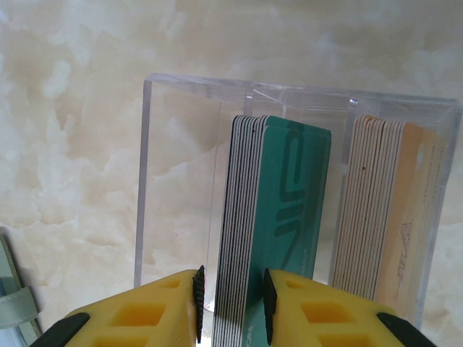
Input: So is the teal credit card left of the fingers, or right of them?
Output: Right.
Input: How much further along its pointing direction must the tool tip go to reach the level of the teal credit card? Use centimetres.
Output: Approximately 2.4cm.
